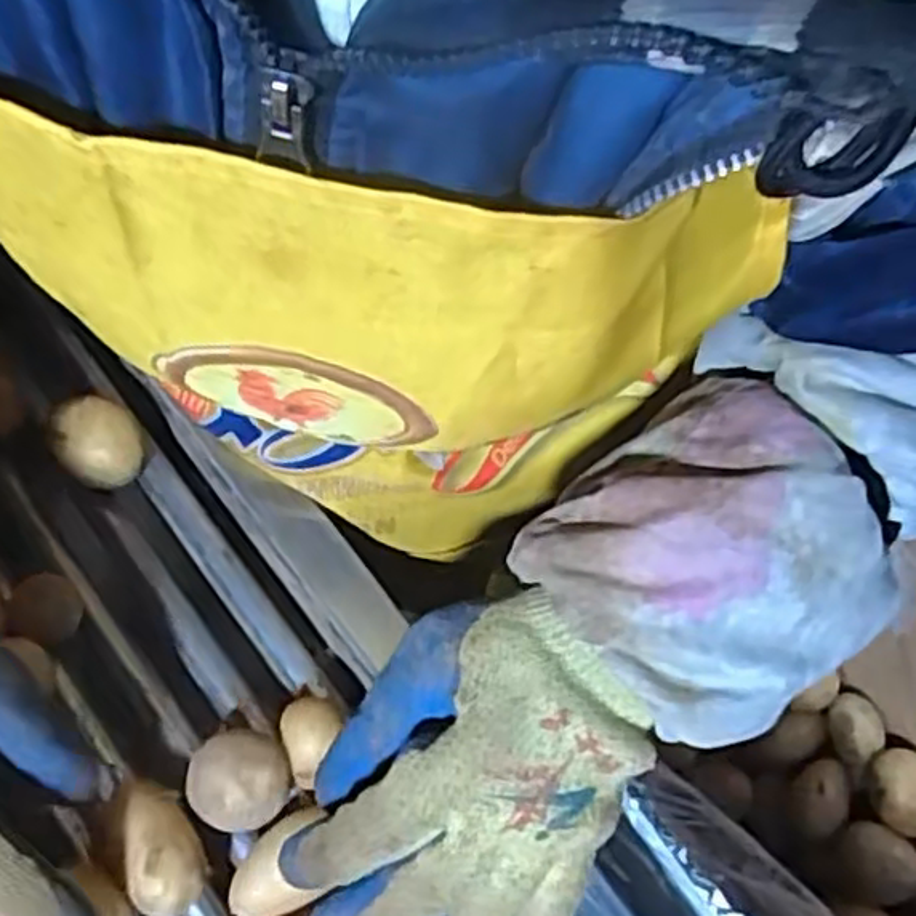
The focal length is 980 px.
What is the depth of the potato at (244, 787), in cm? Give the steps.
Edge pixels: (185, 781), (291, 781)
Physical span ≈ 4.8 cm
Span in the image = 291 - 185 = 106 px
Depth = focal length × physical span / span in the image = 980 × 4.8 / 106 = 44.4 cm
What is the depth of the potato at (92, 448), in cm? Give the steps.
Edge pixels: (52, 442), (145, 442)
Physical span ≈ 4.7 cm
Span in the image = 145 - 52 = 93 px
Depth = focal length × physical span / span in the image = 980 × 4.7 / 93 = 49.5 cm
